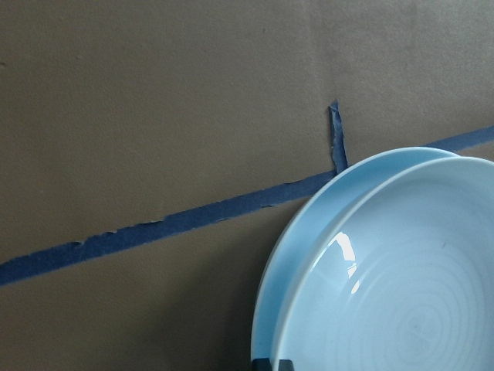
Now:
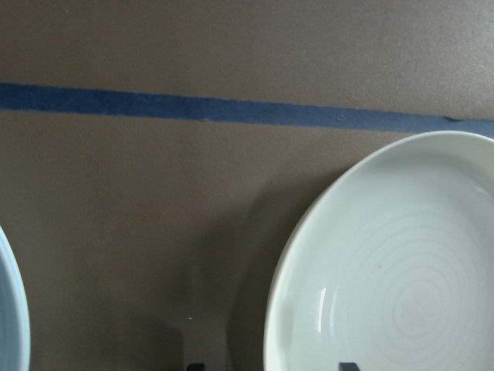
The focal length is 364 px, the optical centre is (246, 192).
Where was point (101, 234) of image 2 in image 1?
out of view
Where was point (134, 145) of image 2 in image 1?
out of view
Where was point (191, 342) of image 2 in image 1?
out of view
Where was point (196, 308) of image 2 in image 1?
out of view
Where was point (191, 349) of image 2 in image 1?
out of view
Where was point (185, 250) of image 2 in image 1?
out of view
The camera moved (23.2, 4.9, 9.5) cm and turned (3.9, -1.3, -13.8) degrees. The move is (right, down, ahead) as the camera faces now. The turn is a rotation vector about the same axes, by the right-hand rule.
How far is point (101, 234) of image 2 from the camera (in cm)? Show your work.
Same point in image 1: out of view, so can't triangulate
Estimated depth: about 14.2 cm
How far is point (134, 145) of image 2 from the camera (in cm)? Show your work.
Same point in image 1: out of view, so can't triangulate
Estimated depth: about 14.3 cm
